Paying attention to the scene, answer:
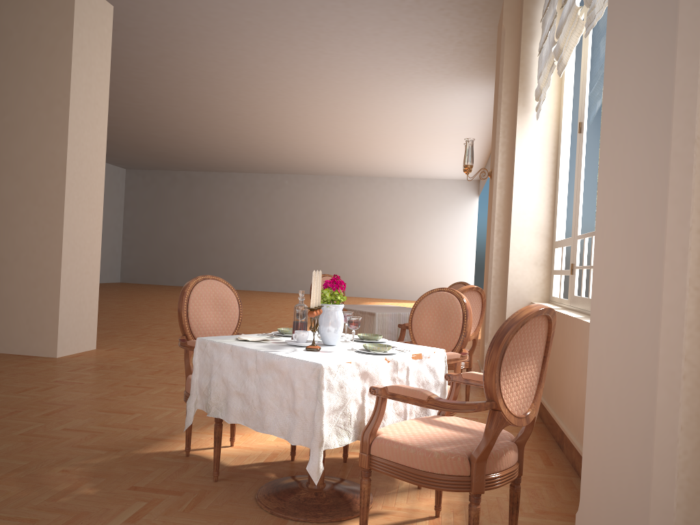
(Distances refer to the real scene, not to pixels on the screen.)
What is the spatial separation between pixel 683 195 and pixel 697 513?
0.56 m

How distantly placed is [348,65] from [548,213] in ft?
16.4

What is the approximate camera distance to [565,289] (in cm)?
452

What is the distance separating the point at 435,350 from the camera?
2616 millimetres

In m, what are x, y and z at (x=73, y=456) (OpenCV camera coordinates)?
(-1.37, 0.93, 3.01)

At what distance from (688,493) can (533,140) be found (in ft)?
14.6

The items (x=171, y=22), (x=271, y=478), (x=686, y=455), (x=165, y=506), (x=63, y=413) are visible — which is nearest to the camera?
(x=686, y=455)

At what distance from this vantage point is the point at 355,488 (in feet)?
8.94

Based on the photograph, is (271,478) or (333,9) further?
(333,9)

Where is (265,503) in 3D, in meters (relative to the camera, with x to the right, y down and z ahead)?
(-0.35, 0.97, 2.52)

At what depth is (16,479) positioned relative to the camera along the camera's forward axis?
2.68 metres

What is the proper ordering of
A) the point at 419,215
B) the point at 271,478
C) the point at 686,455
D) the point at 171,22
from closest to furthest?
the point at 686,455
the point at 271,478
the point at 171,22
the point at 419,215

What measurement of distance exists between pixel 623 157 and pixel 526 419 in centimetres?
99

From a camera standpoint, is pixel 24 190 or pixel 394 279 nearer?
pixel 24 190

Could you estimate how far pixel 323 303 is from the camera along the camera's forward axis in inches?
101

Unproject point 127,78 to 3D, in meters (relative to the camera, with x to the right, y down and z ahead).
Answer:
(-3.79, -3.25, 10.33)

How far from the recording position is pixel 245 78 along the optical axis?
32.7ft

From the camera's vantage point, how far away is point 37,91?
19.0ft

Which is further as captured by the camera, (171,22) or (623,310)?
(171,22)

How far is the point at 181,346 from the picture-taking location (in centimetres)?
299

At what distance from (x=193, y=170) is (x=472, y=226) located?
9593 mm

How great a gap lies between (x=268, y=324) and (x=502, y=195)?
18.0 ft

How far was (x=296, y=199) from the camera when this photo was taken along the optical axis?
2043 cm
